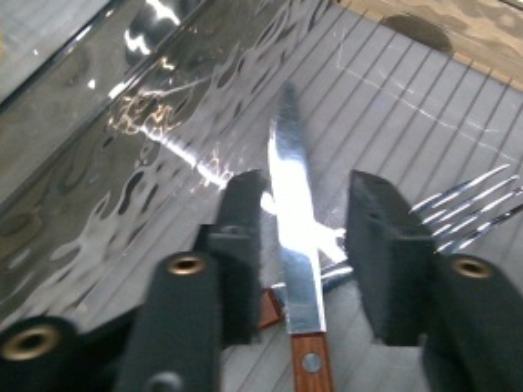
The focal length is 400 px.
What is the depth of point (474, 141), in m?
0.18
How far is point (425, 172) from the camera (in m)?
0.18
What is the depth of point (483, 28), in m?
0.19
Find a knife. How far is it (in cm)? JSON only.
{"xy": [288, 168], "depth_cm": 17.6}
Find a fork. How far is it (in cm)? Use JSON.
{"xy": [449, 214], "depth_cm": 16.8}
